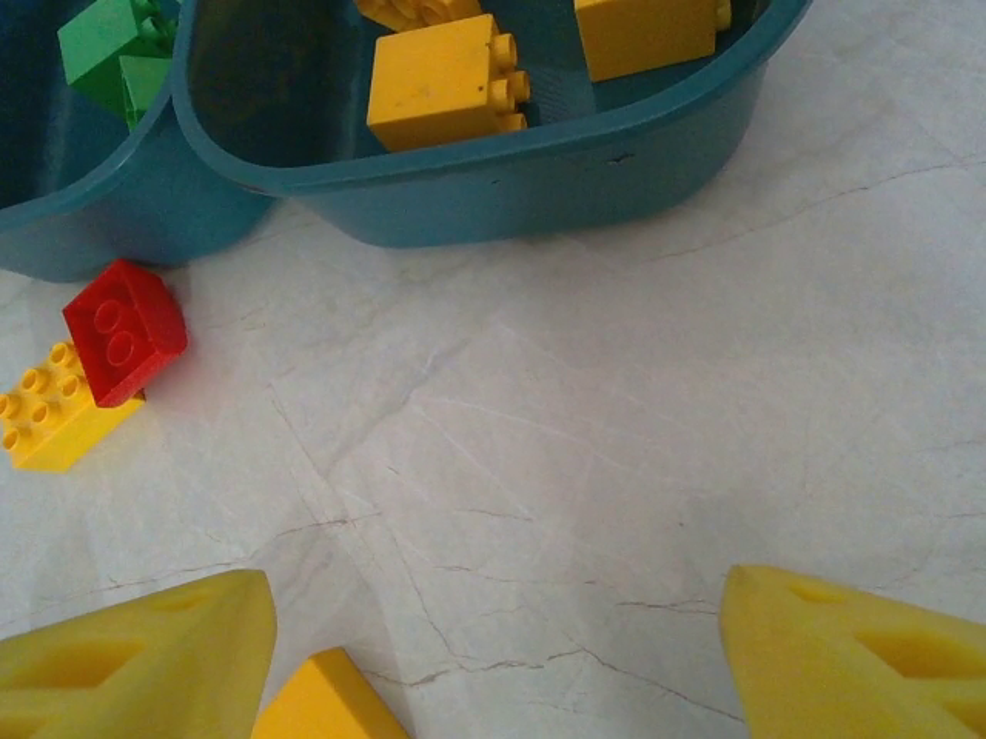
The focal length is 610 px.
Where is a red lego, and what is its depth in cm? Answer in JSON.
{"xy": [125, 322], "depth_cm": 21.8}
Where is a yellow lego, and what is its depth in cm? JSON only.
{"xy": [447, 85], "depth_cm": 17.6}
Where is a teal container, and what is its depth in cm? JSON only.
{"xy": [271, 73], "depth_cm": 19.6}
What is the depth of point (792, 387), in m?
0.16
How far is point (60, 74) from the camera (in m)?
0.29
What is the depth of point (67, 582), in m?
0.23
